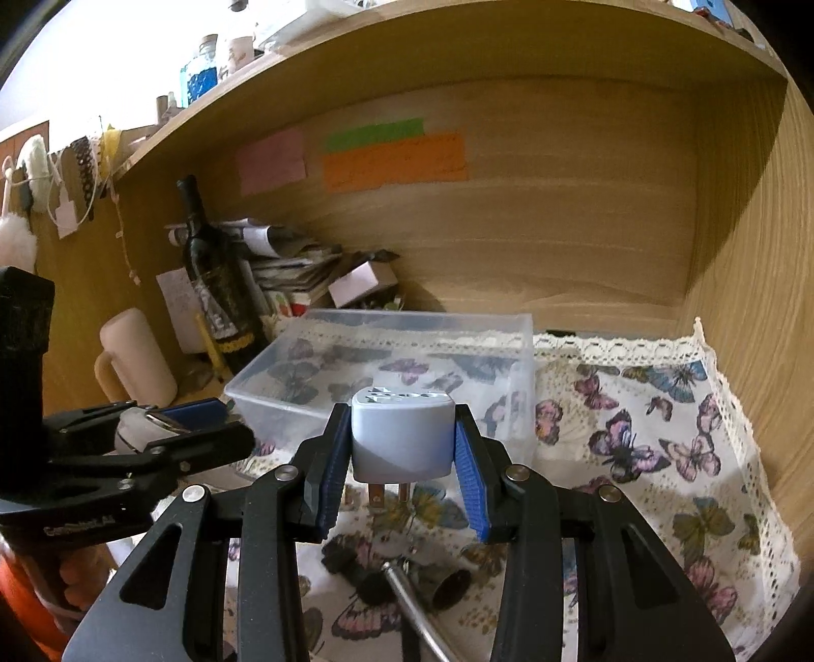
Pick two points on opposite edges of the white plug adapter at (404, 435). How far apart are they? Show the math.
True span: about 3.4 cm
Edges: (352, 435), (454, 435)
Span in the image = 454 - 352 = 102 px
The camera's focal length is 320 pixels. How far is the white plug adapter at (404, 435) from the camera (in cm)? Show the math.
Distance from the camera = focal length * true span / span in the image = 320 * 3.4 / 102 = 10.7 cm
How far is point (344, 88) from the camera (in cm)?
25.7
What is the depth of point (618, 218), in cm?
29.9
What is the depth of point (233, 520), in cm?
6.1
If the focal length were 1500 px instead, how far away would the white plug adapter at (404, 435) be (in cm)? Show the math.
Distance from the camera = focal length * true span / span in the image = 1500 * 3.4 / 102 = 50.0 cm
